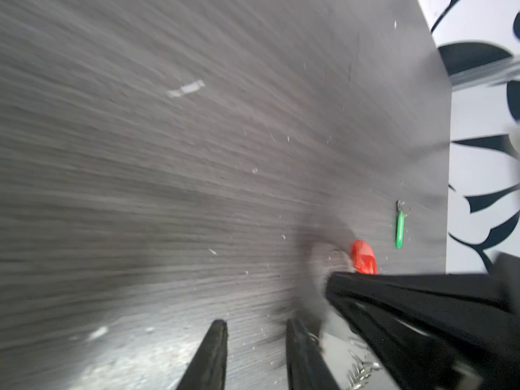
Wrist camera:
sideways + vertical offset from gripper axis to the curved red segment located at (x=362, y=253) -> It's 4.3 in right and 2.5 in down in the gripper's frame.
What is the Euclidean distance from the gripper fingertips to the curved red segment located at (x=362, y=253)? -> That's about 7.0 in.
